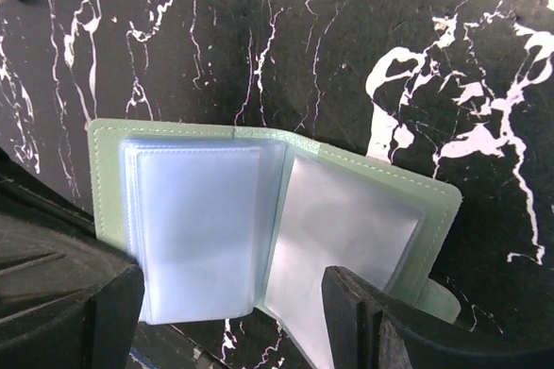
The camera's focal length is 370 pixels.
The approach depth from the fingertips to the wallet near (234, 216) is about 3.0 cm.
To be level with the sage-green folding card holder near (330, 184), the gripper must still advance 3.1 cm.
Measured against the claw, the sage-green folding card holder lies right.
